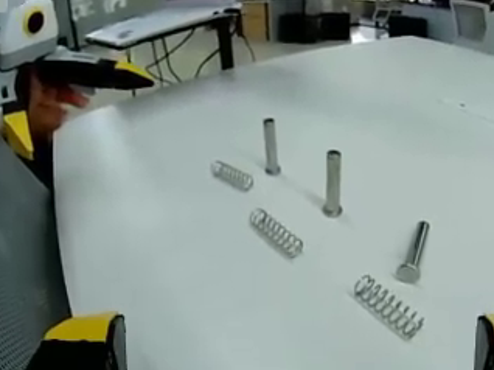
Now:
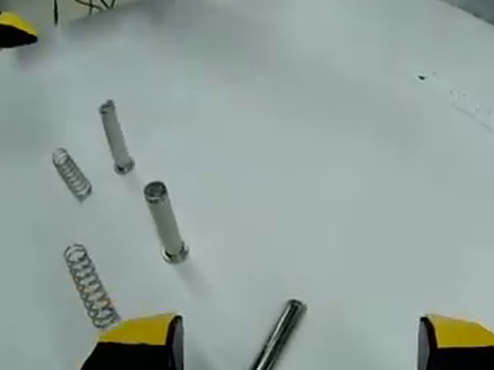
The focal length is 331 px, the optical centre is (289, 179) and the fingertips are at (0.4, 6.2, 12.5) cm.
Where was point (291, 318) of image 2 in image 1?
[422, 231]
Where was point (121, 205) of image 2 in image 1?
[281, 191]
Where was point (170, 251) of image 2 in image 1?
[331, 208]
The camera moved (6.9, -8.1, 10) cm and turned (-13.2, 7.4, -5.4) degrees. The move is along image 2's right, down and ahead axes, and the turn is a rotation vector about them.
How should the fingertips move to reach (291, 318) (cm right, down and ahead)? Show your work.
In image 1: (422, 231)
Lens distortion: small
With the camera's turn undone = (422, 231) rotated by (13.2, -7.4, 5.4) degrees = (371, 163)
Parallax in y = 163 − 318 = -155 px
Pixels from centre = 163 − 179 = -16 px
Depth = (focal length × move down − pixels from centre × move ahead) ÷ parallax = (331 × (-8.1) − (-16) × 10) ÷ (-155) = (-2681.1 − (-160)) ÷ (-155) = -2521.1 ÷ (-155) = 16.3 cm
Right of the camera ≈ 0.1 cm
Down from the camera ≈ 7.3 cm
From the fingertips = (right, down, depth) − fingertips = (0.1, 7.3, 16.3) − (0.4, 6.2, 12.5) = (-0.3, 1.1, 3.8) cm
Is that point where the fingertips would close? no
